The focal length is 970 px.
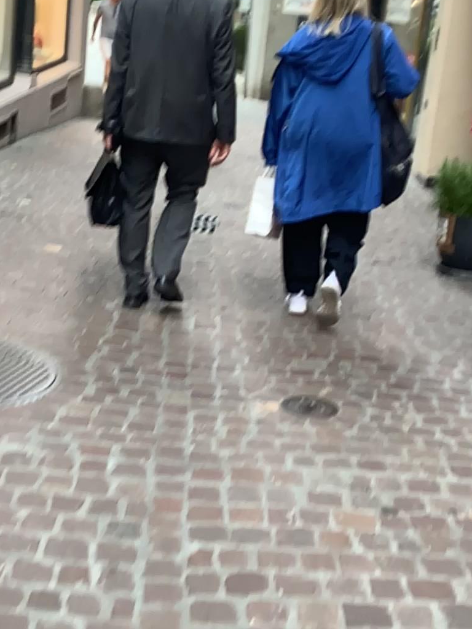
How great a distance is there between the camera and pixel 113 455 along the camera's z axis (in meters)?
2.94

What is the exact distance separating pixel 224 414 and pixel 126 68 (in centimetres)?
160

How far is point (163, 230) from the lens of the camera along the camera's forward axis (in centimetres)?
432

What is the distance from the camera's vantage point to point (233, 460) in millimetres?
2979

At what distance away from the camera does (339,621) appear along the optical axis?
2223mm

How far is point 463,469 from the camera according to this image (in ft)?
9.97

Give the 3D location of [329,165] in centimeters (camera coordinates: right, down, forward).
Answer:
(41, -65, 424)

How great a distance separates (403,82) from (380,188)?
47 cm

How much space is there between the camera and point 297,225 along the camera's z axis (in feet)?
14.2

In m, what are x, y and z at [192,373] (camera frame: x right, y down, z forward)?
(-0.17, 0.22, 3.67)

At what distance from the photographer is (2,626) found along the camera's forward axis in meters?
2.10

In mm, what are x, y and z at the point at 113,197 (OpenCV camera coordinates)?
(-534, -509, 4210)

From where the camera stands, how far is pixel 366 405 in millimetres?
3506

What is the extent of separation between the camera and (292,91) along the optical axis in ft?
13.8
